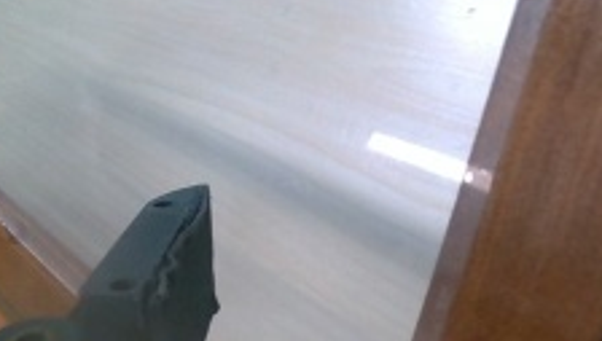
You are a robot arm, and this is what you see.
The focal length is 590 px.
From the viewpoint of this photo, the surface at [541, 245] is 70 mm away.
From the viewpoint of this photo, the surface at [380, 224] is 208 mm away.
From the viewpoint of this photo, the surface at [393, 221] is 207 mm away.
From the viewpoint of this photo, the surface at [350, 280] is 196 mm away.
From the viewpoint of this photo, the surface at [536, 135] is 69 mm away.
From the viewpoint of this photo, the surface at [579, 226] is 69 mm away.
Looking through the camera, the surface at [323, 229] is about 214 mm away.
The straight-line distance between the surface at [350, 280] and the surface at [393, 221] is 27 mm.
